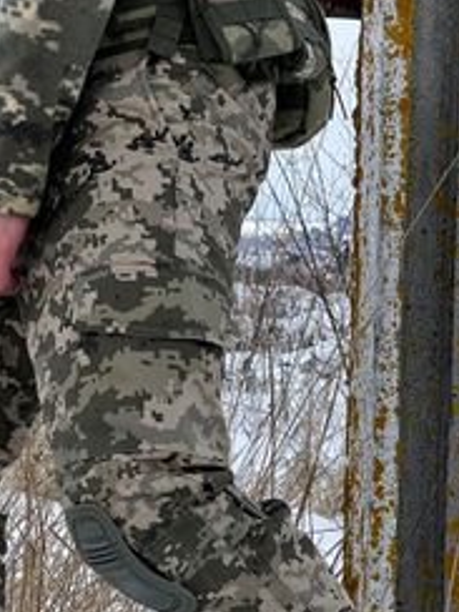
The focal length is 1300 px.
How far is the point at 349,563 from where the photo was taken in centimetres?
177

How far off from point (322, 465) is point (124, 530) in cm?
119

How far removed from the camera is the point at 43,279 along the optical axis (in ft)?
4.28

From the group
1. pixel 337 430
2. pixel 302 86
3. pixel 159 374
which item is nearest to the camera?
pixel 159 374

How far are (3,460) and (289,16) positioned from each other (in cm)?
58

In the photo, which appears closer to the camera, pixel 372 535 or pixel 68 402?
pixel 68 402

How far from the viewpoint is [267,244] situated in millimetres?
2585

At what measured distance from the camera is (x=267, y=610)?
1262mm

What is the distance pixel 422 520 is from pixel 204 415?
1.89ft

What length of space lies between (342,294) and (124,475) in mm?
1199

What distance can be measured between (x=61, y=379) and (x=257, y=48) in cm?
40

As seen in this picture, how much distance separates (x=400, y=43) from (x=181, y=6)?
0.43m

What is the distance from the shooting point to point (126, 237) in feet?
4.14

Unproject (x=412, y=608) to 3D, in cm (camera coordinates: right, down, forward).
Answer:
(25, 41, 173)

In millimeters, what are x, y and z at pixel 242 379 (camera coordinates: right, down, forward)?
(25, 146, 2562)

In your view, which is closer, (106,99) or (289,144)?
(106,99)

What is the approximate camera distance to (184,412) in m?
1.24

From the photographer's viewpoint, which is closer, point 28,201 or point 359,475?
point 28,201

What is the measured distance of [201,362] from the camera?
1.28 m

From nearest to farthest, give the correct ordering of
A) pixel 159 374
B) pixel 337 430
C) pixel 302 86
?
pixel 159 374, pixel 302 86, pixel 337 430

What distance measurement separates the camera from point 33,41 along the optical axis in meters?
1.25

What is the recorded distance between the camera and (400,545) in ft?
5.64

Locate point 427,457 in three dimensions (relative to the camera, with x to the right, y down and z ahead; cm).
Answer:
(27, 20, 173)
